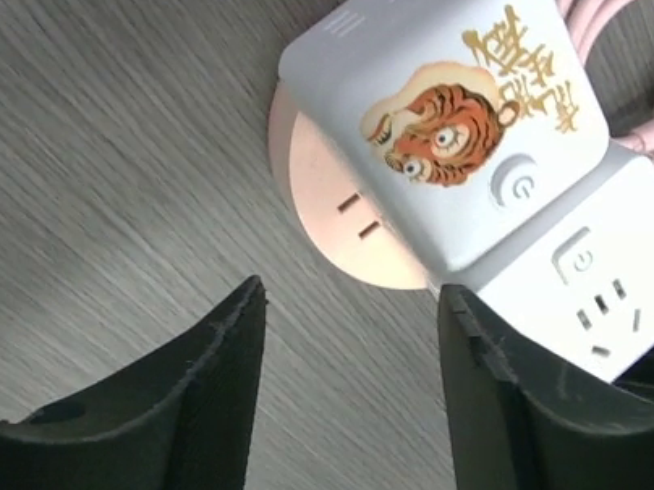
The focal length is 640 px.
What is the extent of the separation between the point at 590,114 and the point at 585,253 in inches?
1.37

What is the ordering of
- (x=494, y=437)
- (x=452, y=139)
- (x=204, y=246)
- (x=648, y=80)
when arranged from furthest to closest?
1. (x=648, y=80)
2. (x=204, y=246)
3. (x=452, y=139)
4. (x=494, y=437)

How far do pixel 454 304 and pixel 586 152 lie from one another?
5.5cm

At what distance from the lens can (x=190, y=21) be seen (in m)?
0.193

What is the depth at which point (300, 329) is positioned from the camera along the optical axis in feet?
0.829

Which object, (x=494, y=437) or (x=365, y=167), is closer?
(x=494, y=437)

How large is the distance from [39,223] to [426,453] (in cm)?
20.0

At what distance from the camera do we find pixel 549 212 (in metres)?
0.155

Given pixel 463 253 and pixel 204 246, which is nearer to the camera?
pixel 463 253

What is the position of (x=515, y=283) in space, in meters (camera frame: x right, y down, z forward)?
(0.047, 0.010, 0.155)

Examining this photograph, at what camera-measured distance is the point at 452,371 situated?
0.128 m

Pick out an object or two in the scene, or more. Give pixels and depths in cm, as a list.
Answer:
- round pink socket [332,199]: 20.0 cm
- white cube plug [452,130]: 13.6 cm

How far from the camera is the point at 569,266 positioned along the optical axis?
0.509 ft

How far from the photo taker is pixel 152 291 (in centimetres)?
22.8

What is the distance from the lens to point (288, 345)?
10.02 inches

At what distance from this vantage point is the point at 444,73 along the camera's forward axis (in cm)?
13.0

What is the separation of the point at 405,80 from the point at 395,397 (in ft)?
0.608

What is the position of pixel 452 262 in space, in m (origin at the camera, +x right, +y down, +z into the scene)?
(0.030, 0.004, 0.151)
